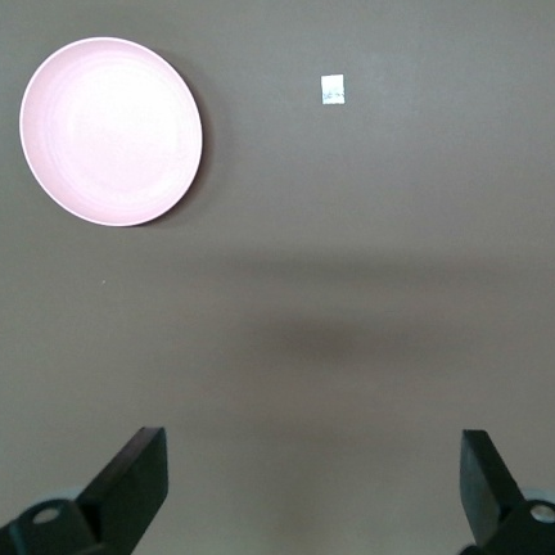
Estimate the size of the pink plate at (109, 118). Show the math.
Actual size ≈ 20.0 cm
Edge pixels: (43, 63), (179, 199)
Size in the image = √((179 - 43)² + (199 - 63)²) = 192 px
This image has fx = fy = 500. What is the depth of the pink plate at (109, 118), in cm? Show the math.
Distance from the camera = focal length × actual size / size in the image = 500 × 20.0 / 192 = 52.1 cm
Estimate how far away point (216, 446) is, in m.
0.63
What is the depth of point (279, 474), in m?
0.63
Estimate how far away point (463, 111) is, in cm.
54.4
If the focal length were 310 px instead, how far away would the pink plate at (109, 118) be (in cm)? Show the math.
Distance from the camera = focal length × actual size / size in the image = 310 × 20.0 / 192 = 32.3 cm
